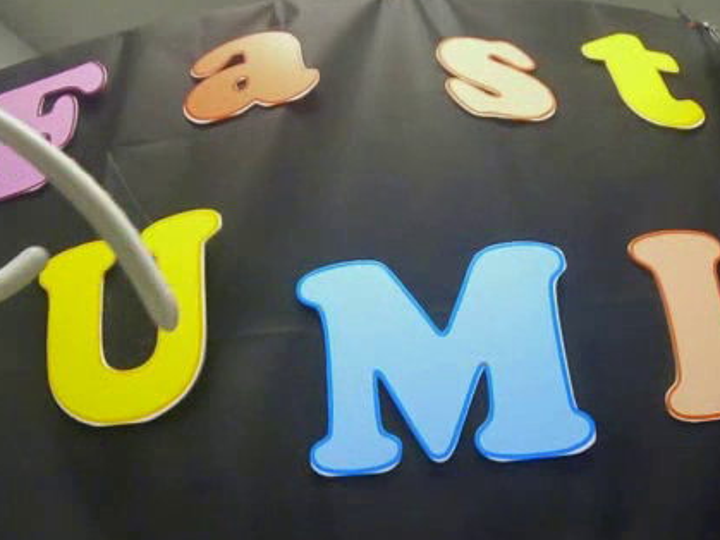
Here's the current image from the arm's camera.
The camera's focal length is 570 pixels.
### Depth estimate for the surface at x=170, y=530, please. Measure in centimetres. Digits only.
52.4

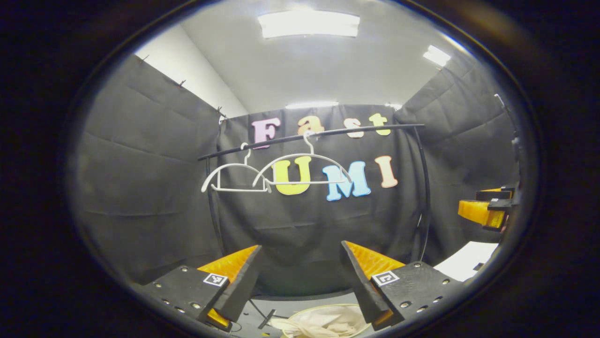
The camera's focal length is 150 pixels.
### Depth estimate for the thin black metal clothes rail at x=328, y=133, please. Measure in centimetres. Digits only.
52.7

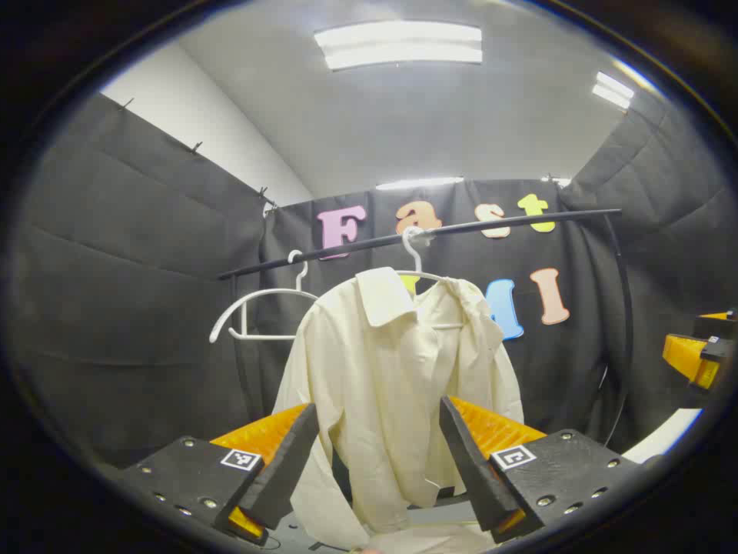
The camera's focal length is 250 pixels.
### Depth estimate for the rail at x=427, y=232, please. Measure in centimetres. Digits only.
41.4

